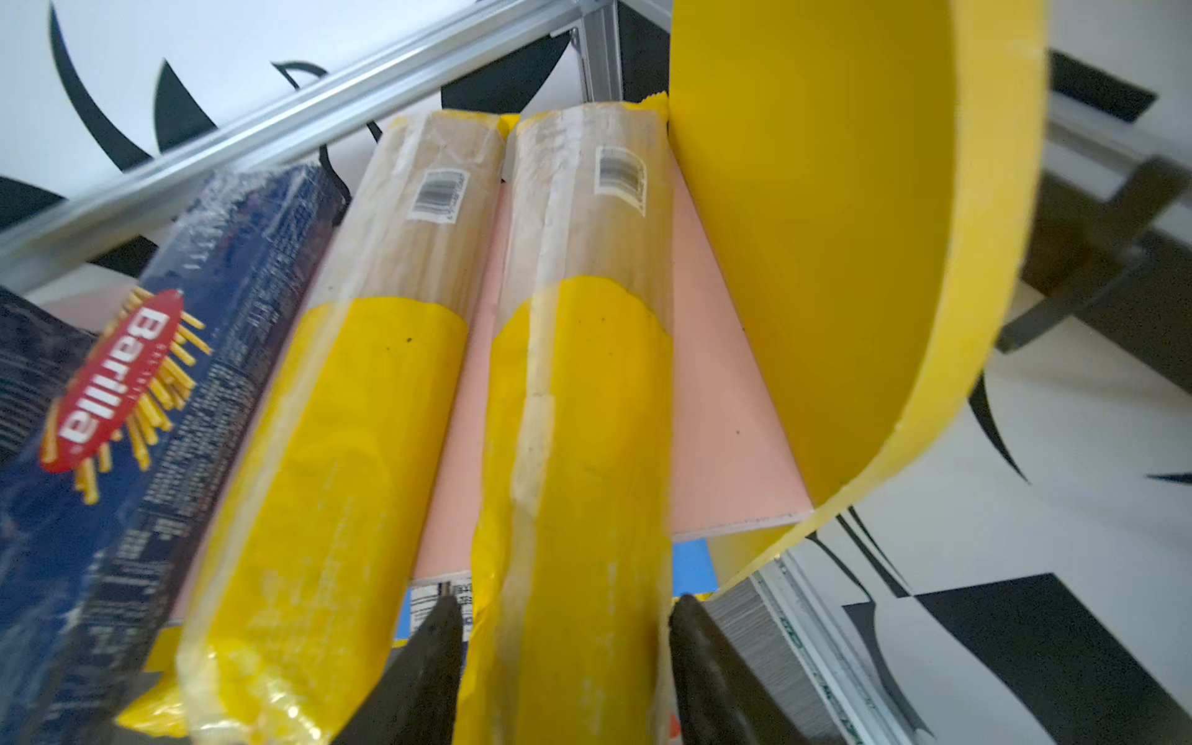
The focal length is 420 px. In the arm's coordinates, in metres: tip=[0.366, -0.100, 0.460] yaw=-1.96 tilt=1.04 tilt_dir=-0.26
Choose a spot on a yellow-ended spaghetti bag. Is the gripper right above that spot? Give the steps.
Yellow-ended spaghetti bag: pixel (568, 660)
Going straight down, the gripper lands at: (571, 616)
Gap right in the image ≈ -0.001 m
Gap up in the image ≈ -0.009 m
Image right, in the arm's axes = (cos(yaw), sin(yaw)) = (cos(-1.96), sin(-1.96)) = (-0.379, -0.925)
Image up, in the arm's axes = (-sin(yaw), cos(yaw)) = (0.925, -0.379)
Move = gap right * image right + gap up * image up = -0.001 * (-0.379, -0.925) + (-0.009) * (0.925, -0.379) = (-0.008, 0.004) m
Target = tip + move = (0.366, -0.100) + (-0.008, 0.004) = (0.358, -0.096) m
Distance to move = sqrt((-0.008)^2 + 0.004^2) = 0.009 m
Lined up (within 0.02 m)? 0.009 < 0.02, so yes
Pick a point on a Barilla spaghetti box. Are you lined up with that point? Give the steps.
Barilla spaghetti box: pixel (109, 487)
Going straight down, the gripper lands at: (571, 616)
Gap right in the image ≈ -0.174 m
Gap up in the image ≈ 0.043 m
Image right, in the arm's axes = (cos(yaw), sin(yaw)) = (cos(-1.96), sin(-1.96)) = (-0.379, -0.925)
Image up, in the arm's axes = (-sin(yaw), cos(yaw)) = (0.925, -0.379)
Move = gap right * image right + gap up * image up = -0.174 * (-0.379, -0.925) + 0.043 * (0.925, -0.379) = (0.106, 0.145) m
Target = tip + move = (0.366, -0.100) + (0.106, 0.145) = (0.472, 0.045) m
Distance to move = sqrt(0.106^2 + 0.145^2) = 0.180 m
Lined up (within 0.02 m)? 0.180 >= 0.02, so no
